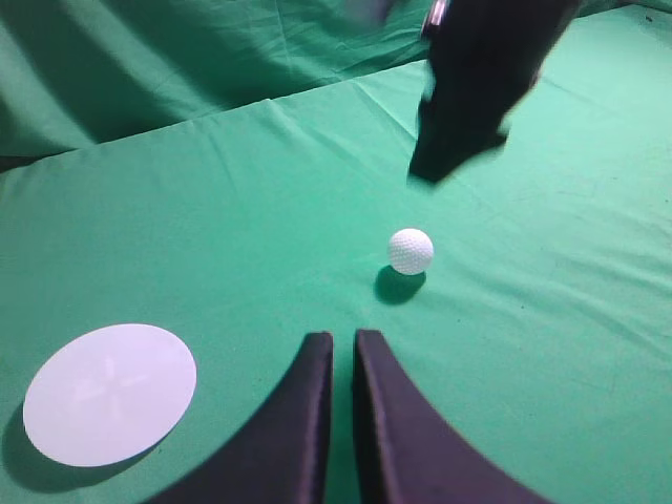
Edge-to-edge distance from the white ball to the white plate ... 17.7 centimetres
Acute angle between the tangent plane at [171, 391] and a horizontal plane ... 5°
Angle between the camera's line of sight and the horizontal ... 42°
